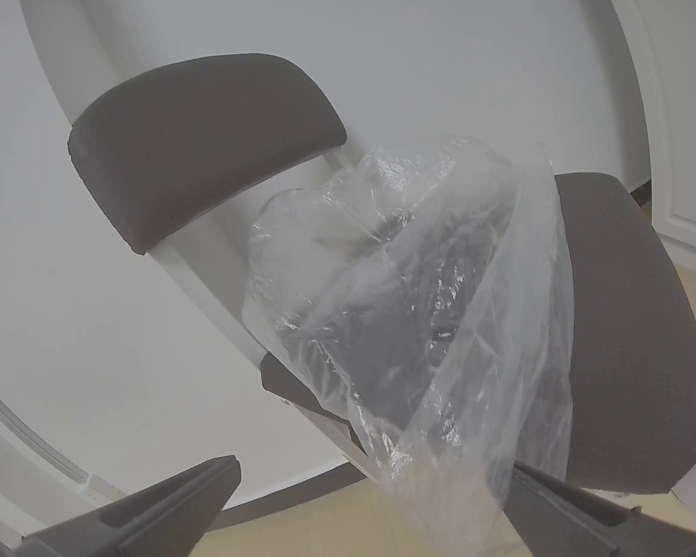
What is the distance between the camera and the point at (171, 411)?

0.441 m

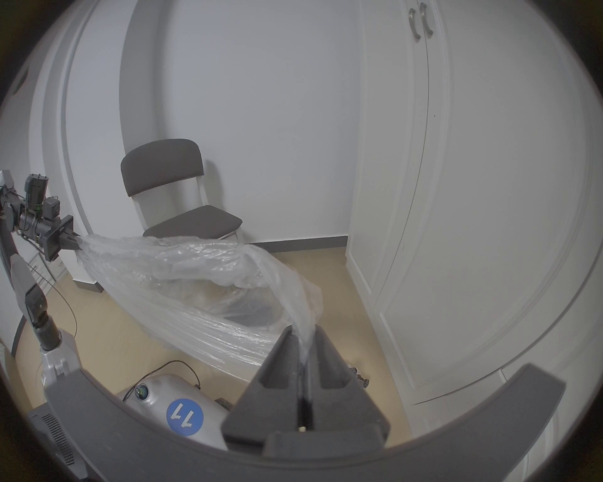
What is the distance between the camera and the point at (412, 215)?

0.376 m

